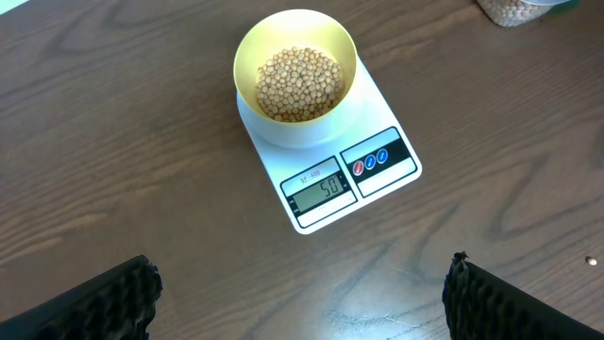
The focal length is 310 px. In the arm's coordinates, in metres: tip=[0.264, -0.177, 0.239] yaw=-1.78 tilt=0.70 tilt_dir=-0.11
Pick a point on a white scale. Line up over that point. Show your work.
White scale: at (330, 178)
Going straight down, the gripper lands at: (320, 254)
Error right in the picture ≈ 0.012 m
Error up in the picture ≈ 0.079 m
Picture right, in the arm's axes = (cos(yaw), sin(yaw)) = (cos(-1.78), sin(-1.78)) = (-0.208, -0.978)
Picture up, in the arm's axes = (-sin(yaw), cos(yaw)) = (0.978, -0.208)
Move = error right × picture right + error up × picture up = 0.012 × (-0.208, -0.978) + 0.079 × (0.978, -0.208) = (0.075, -0.028) m
Target = tip + move = (0.264, -0.177) + (0.075, -0.028) = (0.339, -0.205) m
Distance to move = √(0.075² + (-0.028)²) = 0.080 m
Lined up to begin with (within 0.02 m)? 0.080 ≥ 0.02, so no
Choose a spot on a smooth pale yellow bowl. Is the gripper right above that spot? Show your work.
Smooth pale yellow bowl: at (303, 28)
Going straight down, the gripper lands at: (320, 254)
Error right in the picture ≈ -0.014 m
Error up in the picture ≈ 0.226 m
Picture right, in the arm's axes = (cos(yaw), sin(yaw)) = (cos(-1.78), sin(-1.78)) = (-0.208, -0.978)
Picture up, in the arm's axes = (-sin(yaw), cos(yaw)) = (0.978, -0.208)
Move = error right × picture right + error up × picture up = -0.014 × (-0.208, -0.978) + 0.226 × (0.978, -0.208) = (0.224, -0.033) m
Target = tip + move = (0.264, -0.177) + (0.224, -0.033) = (0.488, -0.210) m
Distance to move = √(0.224² + (-0.033)²) = 0.226 m
Lined up (within 0.02 m)? 0.226 ≥ 0.02, so no
